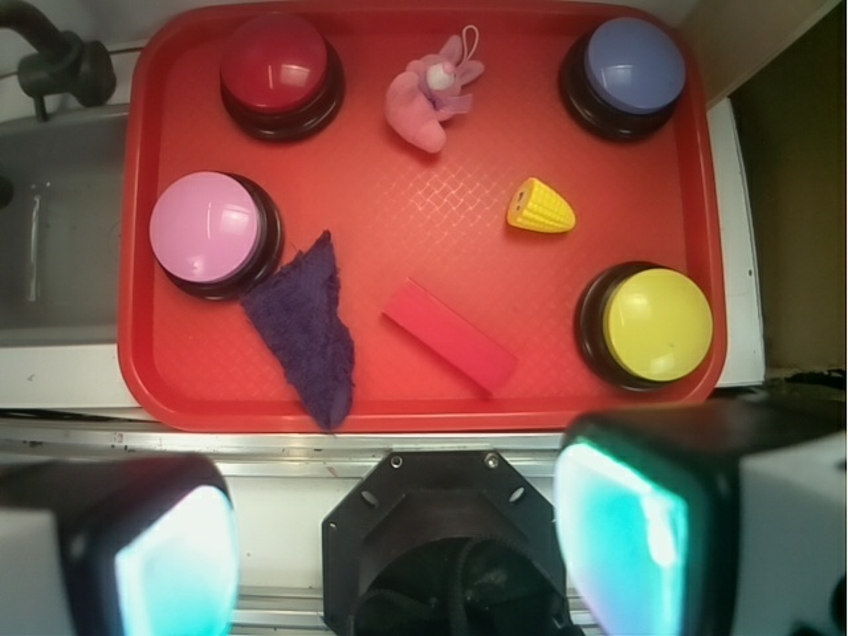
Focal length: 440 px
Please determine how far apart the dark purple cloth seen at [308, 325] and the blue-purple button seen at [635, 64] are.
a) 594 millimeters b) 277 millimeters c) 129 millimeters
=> b) 277 millimeters
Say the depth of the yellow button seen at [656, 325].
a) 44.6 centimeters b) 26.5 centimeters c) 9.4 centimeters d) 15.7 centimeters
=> b) 26.5 centimeters
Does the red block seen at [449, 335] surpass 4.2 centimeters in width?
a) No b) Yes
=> a) No
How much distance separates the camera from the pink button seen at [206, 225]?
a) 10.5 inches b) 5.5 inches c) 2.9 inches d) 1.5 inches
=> a) 10.5 inches
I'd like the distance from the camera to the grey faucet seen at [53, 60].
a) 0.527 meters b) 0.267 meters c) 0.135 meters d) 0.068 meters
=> b) 0.267 meters
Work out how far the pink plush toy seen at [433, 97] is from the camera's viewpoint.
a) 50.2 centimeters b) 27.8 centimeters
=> b) 27.8 centimeters
